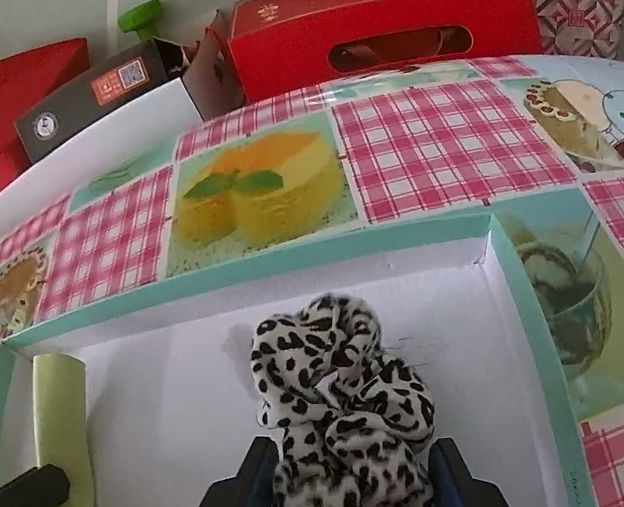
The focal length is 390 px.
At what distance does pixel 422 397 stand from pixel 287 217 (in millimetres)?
129

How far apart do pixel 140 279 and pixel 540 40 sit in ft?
1.47

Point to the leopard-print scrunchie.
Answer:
(343, 379)

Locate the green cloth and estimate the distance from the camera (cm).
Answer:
[64, 424], 14.5 cm

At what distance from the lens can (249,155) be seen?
25.9cm

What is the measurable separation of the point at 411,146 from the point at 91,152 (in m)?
0.32

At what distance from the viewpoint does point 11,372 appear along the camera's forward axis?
0.619 ft

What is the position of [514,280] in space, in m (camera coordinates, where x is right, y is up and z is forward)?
(0.073, -0.007, 0.131)

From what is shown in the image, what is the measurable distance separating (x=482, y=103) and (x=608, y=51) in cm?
39.7

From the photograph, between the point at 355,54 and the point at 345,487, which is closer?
the point at 345,487

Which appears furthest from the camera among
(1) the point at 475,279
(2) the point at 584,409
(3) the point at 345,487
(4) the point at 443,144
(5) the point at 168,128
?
(5) the point at 168,128

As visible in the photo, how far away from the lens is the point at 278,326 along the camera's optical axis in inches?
4.83

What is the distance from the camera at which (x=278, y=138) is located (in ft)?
0.86

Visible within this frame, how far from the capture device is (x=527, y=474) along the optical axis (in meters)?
0.10

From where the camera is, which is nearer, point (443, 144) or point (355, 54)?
point (443, 144)

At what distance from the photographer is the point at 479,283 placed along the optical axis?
0.15 meters

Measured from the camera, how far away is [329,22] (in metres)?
0.34

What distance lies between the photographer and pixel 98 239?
0.26 meters

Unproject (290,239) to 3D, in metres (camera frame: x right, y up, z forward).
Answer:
(-0.011, 0.007, 0.200)
